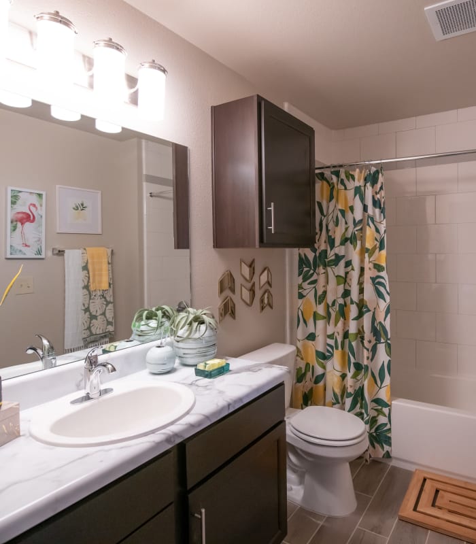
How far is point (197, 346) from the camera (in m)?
1.675
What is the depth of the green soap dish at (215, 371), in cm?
153.3
